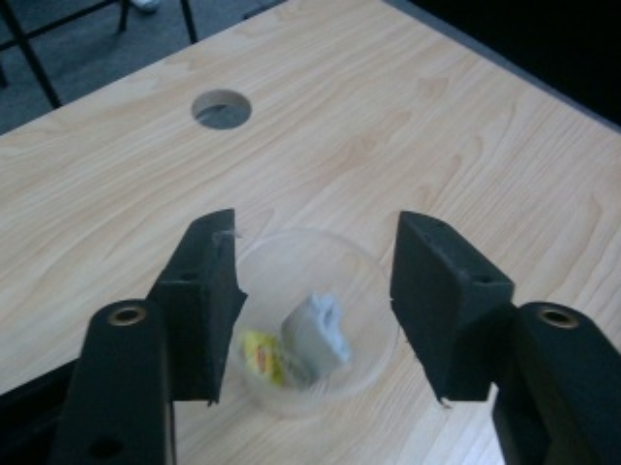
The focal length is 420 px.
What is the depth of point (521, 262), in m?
0.292
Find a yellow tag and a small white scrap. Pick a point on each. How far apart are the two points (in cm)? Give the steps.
Yellow tag: pixel (261, 343), depth: about 23.5 cm
Small white scrap: pixel (315, 343), depth: about 20.4 cm
Offset across the image: about 2.9 cm
Depth offset = 23.5 - 20.4 = 3.1 cm
Distance = sqrt(offset across the image^2 + depth offset^2) = sqrt(2.9^2 + 3.1^2) = 4.2 cm
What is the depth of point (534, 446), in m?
0.063
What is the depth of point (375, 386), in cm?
24.1
